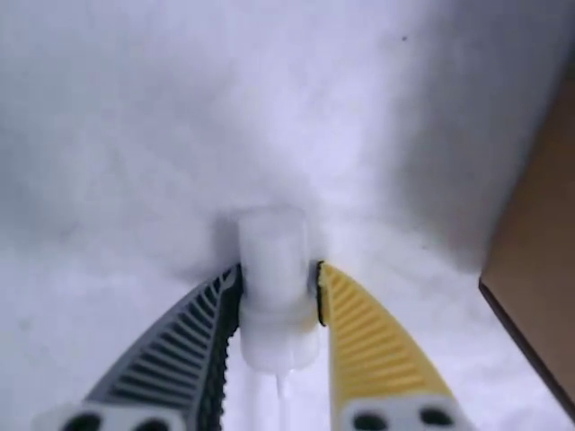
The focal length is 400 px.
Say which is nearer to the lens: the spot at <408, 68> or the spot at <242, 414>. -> spot at <408, 68>
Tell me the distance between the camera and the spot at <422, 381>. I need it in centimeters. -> 8.2
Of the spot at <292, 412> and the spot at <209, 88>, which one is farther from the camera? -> spot at <292, 412>
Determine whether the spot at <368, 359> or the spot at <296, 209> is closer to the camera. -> spot at <368, 359>
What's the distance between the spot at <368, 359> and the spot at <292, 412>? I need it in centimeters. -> 7.3
